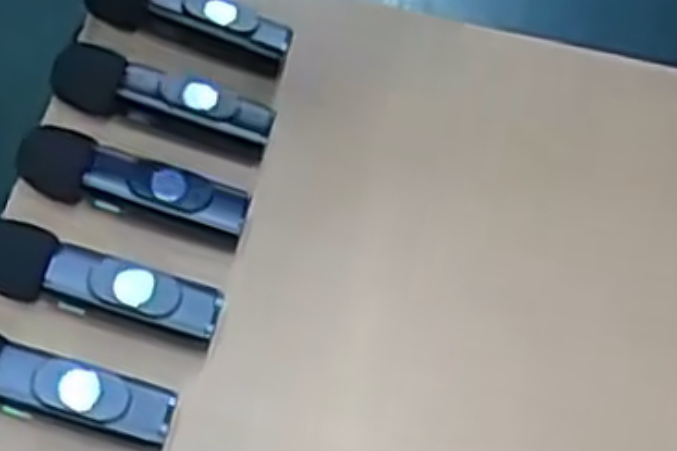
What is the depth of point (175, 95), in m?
0.341
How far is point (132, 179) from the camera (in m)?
0.324
